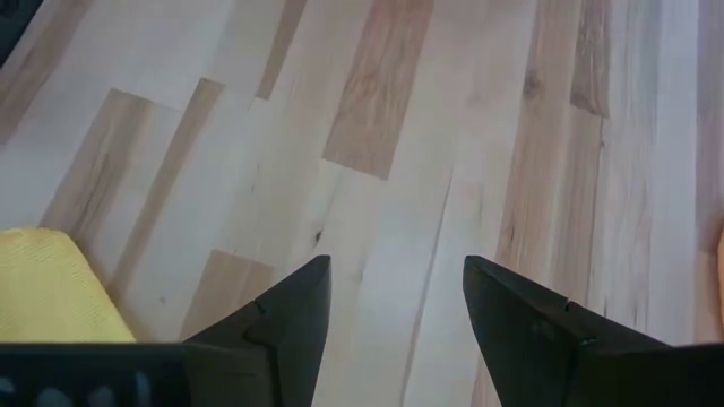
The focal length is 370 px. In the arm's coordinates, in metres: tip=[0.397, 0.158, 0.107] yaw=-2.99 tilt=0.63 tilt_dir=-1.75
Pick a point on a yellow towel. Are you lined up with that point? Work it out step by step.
Yellow towel: at (57, 304)
Where the gripper would land if lowered straight down: (334, 280)
Offset right in the image ≈ -0.142 m
Offset up in the image ≈ -0.016 m
Image right, in the arm's axes = (cos(yaw), sin(yaw)) = (cos(-2.99), sin(-2.99)) = (-0.989, -0.151)
Image up, in the arm's axes = (-sin(yaw), cos(yaw)) = (0.151, -0.989)
Move = offset right * image right + offset up * image up = -0.142 * (-0.989, -0.151) + (-0.016) * (0.151, -0.989) = (0.138, 0.037) m
Target = tip + move = (0.397, 0.158) + (0.138, 0.037) = (0.535, 0.195) m
Distance to move = sqrt(0.138^2 + 0.037^2) = 0.143 m
Lined up (within 0.02 m)? 0.143 >= 0.02, so no
